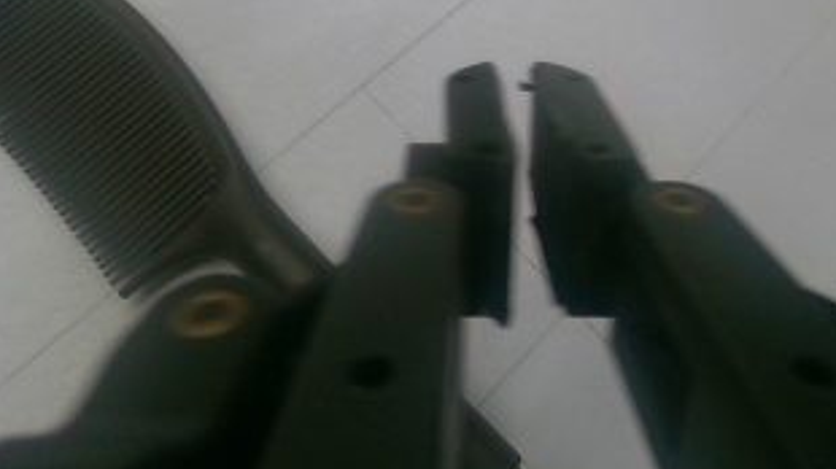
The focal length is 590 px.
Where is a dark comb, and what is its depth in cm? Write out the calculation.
Location: (31, 41)
Opposite edges: (50, 201), (191, 75)
Apparent span = sqrt((191 - 50)^2 + (201 - 75)^2) = 189 px
Actual span ≈ 5.1 cm
Depth = focal length * actual span / apparent span = 590 * 5.1 / 189 = 15.9 cm
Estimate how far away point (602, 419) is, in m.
0.17
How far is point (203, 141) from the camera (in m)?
0.17
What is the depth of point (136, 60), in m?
0.17
